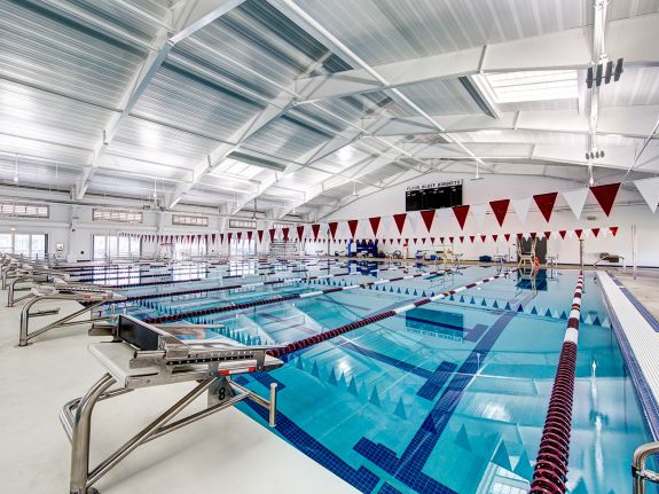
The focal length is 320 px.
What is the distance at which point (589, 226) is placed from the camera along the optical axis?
53.3 ft

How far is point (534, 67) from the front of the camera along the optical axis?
541cm

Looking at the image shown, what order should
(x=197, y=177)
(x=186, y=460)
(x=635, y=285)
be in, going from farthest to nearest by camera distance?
(x=197, y=177)
(x=635, y=285)
(x=186, y=460)

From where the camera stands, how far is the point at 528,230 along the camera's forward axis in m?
17.1

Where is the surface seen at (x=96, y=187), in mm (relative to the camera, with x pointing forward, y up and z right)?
(15166, 2912, -11608)

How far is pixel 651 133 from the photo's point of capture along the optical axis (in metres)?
7.32

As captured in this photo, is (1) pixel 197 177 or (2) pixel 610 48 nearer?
(2) pixel 610 48

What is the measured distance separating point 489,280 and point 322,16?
8.22 m

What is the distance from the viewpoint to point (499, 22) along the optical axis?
17.2 feet

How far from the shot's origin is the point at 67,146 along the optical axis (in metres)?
9.72

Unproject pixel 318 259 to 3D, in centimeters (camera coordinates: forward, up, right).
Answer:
(2215, -96, -93)

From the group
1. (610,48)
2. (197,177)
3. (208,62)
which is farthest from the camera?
(197,177)

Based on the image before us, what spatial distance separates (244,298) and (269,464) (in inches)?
210

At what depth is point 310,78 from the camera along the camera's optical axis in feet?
24.7

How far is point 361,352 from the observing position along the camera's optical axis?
11.5ft

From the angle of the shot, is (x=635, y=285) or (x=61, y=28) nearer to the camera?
(x=61, y=28)

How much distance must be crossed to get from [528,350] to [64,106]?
1103cm

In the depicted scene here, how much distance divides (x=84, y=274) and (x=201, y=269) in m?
4.05

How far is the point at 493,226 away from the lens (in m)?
18.1

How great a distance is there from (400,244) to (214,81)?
18.6 meters

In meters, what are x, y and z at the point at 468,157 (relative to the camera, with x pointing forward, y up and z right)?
(14.01, 3.72, 5.77)

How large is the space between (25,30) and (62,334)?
5.98 meters

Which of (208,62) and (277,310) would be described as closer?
(277,310)
